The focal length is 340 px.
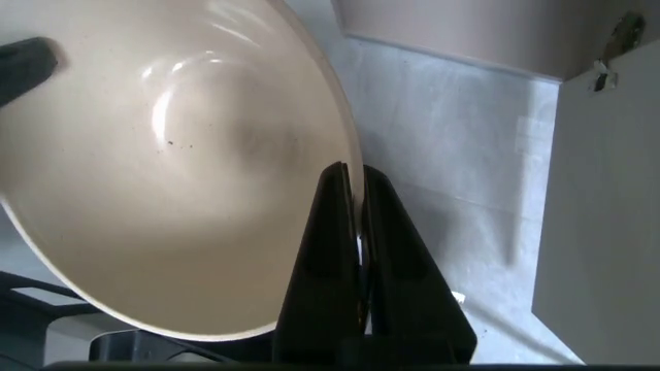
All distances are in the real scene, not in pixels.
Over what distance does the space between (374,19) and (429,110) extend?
231 mm

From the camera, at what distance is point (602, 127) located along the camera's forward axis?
38.2 cm

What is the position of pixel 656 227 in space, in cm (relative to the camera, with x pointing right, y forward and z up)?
(28.6, 29.1, -3.9)

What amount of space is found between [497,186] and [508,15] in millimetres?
323

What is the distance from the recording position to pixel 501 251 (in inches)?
27.11

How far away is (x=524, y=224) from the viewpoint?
67.8 cm

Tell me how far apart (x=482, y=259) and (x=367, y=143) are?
1.110ft

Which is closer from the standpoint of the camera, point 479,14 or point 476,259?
point 479,14

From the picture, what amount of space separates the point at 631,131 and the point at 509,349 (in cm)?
54.4

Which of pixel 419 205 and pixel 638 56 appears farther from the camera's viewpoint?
pixel 419 205

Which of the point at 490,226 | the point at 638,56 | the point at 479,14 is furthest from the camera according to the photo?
the point at 490,226

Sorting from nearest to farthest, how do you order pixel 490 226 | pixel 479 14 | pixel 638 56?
pixel 638 56
pixel 479 14
pixel 490 226

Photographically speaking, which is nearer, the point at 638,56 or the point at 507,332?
the point at 638,56

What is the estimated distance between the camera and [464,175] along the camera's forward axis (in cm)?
69.3

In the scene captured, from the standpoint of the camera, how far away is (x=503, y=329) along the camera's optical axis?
0.695 meters

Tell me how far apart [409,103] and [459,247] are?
318mm

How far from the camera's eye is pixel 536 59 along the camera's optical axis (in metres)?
0.502

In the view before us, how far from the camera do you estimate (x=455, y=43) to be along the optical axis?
0.525m

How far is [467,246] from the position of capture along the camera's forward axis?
2.293 feet

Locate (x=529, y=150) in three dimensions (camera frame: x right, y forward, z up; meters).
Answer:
(0.402, 0.670, 0.065)

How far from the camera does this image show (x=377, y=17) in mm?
543

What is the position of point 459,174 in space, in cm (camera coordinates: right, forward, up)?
(27.0, 69.4, 1.8)

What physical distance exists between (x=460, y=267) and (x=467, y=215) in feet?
0.359
